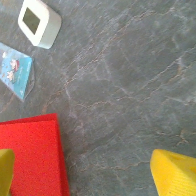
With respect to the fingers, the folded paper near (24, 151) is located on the left.
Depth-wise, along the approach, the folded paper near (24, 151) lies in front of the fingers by 2.8 inches.
